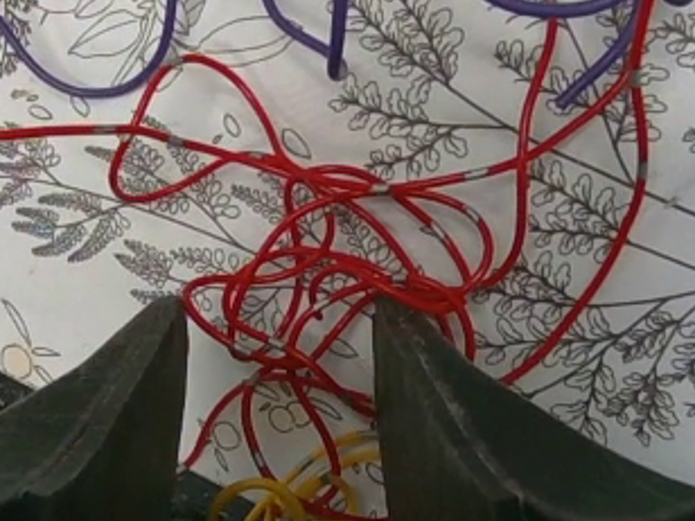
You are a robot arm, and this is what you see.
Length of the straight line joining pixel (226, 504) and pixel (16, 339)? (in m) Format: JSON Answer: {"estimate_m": 0.058}
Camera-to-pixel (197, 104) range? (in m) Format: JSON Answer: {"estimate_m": 0.162}
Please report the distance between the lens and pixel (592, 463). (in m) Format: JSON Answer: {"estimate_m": 0.083}
